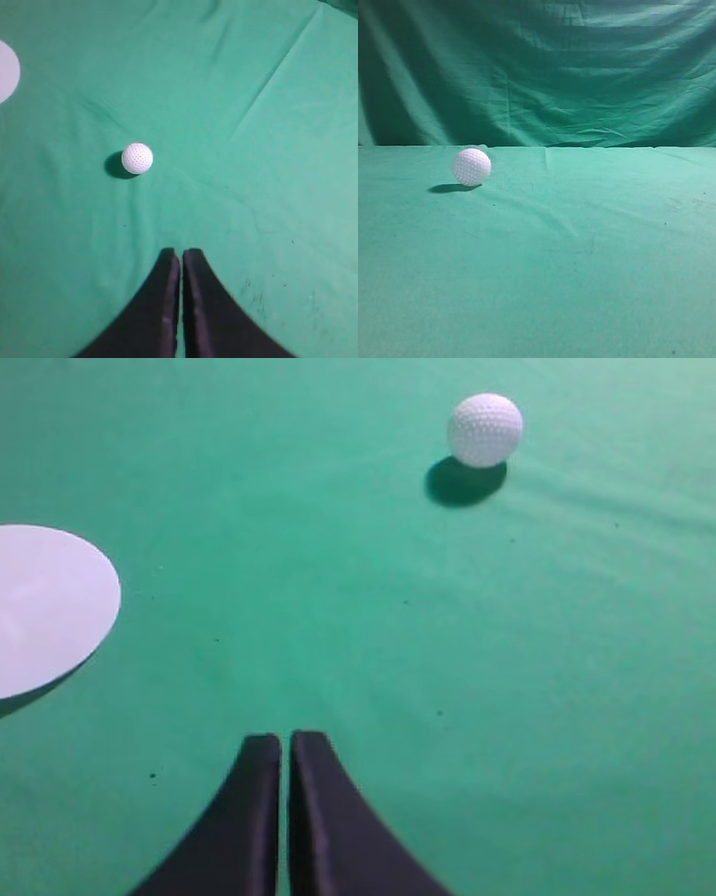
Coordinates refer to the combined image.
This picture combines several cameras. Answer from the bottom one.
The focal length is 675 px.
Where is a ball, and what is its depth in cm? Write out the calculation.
Position in the image: (486, 431)
Endpoints: (484, 392), (484, 467)
Size in pixels = 467 - 392 = 75 px
Actual size ≈ 3.9 cm
Distance = focal length · actual size / size in pixels = 675 · 3.9 / 75 = 35.1 cm
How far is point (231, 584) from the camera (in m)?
0.340
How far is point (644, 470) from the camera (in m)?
0.371
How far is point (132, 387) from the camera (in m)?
0.490
